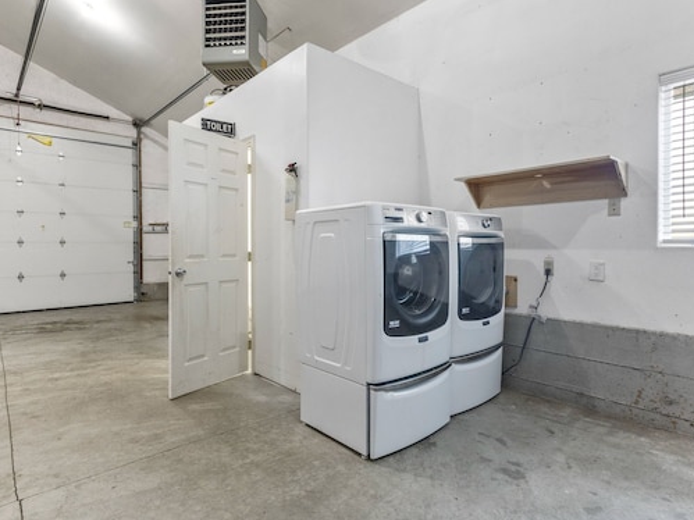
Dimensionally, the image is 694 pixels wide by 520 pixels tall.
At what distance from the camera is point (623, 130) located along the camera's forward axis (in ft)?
7.75

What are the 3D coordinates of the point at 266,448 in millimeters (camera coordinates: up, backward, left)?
(-1051, -2133, 447)

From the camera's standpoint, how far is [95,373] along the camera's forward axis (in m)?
3.38

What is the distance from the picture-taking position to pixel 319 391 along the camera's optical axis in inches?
89.8

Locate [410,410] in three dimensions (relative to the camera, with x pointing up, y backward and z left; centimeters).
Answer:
(-84, -210, -36)

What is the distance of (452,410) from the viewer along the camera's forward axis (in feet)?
8.18

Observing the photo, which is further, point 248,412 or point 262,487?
point 248,412

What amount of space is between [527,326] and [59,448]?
312cm

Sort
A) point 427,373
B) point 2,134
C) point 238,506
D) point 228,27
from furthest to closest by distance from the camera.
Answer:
point 2,134
point 228,27
point 427,373
point 238,506

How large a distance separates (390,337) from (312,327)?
54 centimetres

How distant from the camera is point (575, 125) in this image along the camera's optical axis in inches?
101

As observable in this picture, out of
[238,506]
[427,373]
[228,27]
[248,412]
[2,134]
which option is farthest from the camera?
[2,134]

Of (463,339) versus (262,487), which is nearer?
(262,487)

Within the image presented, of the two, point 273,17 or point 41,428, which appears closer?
point 41,428

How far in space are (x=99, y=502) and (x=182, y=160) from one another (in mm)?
2173

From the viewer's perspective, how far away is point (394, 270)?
202 cm

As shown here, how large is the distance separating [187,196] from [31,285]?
518 centimetres

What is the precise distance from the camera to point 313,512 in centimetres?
160

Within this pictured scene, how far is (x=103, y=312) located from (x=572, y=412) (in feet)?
22.1

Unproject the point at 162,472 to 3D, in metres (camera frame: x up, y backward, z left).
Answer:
(-1.06, -1.92, 0.92)

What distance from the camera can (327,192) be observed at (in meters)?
2.87

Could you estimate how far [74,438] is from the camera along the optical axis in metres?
2.27

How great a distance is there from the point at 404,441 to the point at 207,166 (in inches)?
97.8
